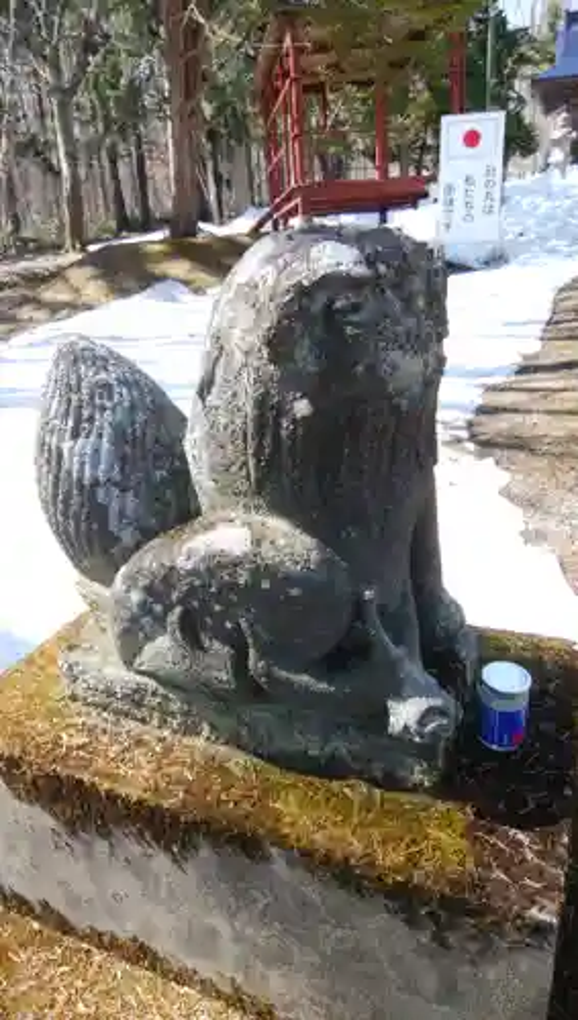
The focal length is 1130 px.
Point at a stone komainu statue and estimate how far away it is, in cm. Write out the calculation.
Position in the image: (274, 513)
Opposite edges: (270, 235), (274, 757)
Apparent size = sqrt((274 - 270)^2 + (757 - 235)^2) = 522 px
True size: about 60.3 cm
Depth = focal length * true size / apparent size = 1130 * 60.3 / 522 = 130.5 cm
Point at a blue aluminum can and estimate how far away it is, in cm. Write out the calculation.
Position in the image: (503, 704)
Opposite edges: (501, 749), (505, 664)
Apparent size = sqrt((505 - 501)^2 + (749 - 664)^2) = 85 px
True size: about 10.2 cm
Depth = focal length * true size / apparent size = 1130 * 10.2 / 85 = 135.6 cm
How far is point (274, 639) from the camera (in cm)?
130.0
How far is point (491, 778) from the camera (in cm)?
133.0
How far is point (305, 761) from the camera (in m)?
1.34
